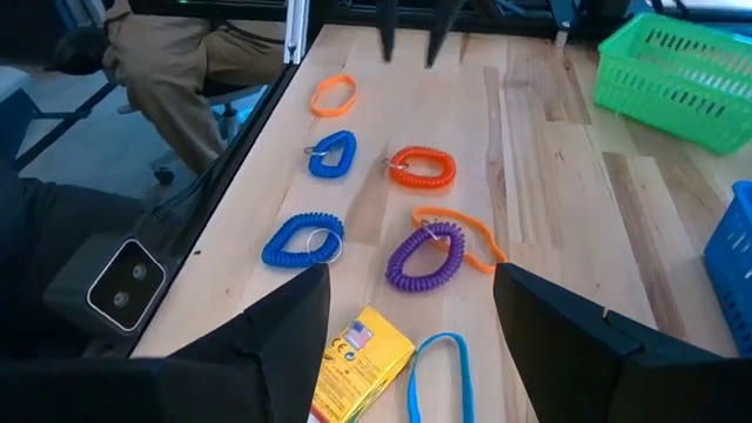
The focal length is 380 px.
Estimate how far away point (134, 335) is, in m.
0.227
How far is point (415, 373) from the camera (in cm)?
21.4
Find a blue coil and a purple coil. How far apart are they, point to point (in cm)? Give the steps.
Blue coil: pixel (277, 257), depth ≈ 26.0 cm
Purple coil: pixel (416, 283), depth ≈ 24.6 cm
Gap across the image ≈ 9.5 cm
Depth gap = 26.0 - 24.6 = 1.4 cm
Distance = sqrt(gap across the image^2 + depth gap^2) = sqrt(9.5^2 + 1.4^2) = 9.6 cm
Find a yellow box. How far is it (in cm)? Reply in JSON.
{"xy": [369, 353], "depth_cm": 21.2}
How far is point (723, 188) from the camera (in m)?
0.310
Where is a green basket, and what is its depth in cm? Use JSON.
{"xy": [659, 45], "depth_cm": 41.1}
